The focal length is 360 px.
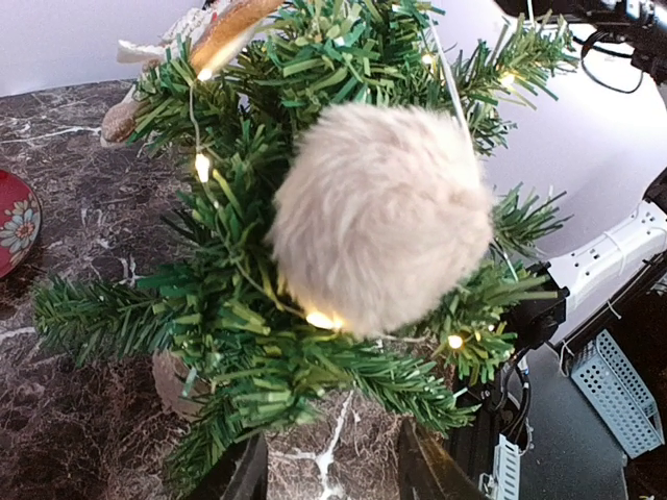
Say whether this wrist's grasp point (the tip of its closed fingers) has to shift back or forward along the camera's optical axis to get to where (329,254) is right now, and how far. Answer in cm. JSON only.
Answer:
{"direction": "back", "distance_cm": 3.0}

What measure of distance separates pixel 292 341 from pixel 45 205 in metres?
0.327

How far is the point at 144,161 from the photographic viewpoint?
1.294ft

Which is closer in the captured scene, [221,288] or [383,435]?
[221,288]

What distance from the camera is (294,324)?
8.3 cm

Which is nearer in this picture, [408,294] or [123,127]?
[408,294]

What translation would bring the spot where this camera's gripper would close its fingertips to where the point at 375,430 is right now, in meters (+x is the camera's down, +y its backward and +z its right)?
(0.107, -0.200, 0.043)

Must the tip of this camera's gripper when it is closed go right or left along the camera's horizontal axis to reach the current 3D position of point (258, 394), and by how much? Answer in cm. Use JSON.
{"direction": "left", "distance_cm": 1.8}

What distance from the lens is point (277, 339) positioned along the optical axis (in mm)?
83

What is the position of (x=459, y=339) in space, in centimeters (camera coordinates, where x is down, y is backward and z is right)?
(2.8, -10.7, 4.3)

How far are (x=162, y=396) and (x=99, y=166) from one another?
0.909 feet

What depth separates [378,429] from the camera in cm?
29.5

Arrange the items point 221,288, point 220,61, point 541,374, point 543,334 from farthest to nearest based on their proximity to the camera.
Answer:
point 541,374, point 543,334, point 220,61, point 221,288

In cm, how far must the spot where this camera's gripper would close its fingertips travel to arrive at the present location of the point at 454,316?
5.0

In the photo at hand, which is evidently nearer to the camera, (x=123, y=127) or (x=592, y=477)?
(x=123, y=127)

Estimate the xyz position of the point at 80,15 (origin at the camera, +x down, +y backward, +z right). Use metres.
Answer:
(-0.362, -0.375, -0.374)

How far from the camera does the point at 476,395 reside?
39.0 cm

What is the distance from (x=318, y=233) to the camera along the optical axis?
0.205 feet

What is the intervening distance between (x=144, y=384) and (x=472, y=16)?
655mm

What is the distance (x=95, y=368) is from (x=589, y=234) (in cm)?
72.9

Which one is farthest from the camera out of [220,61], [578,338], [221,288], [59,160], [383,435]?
[578,338]

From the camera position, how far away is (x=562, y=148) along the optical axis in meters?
0.495

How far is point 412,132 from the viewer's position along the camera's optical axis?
0.210 ft

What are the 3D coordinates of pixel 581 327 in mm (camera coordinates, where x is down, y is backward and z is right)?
(157, -593, 527)

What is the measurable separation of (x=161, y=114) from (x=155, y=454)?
0.668ft

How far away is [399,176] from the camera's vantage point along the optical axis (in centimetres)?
6.0

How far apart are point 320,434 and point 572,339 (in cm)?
61.8
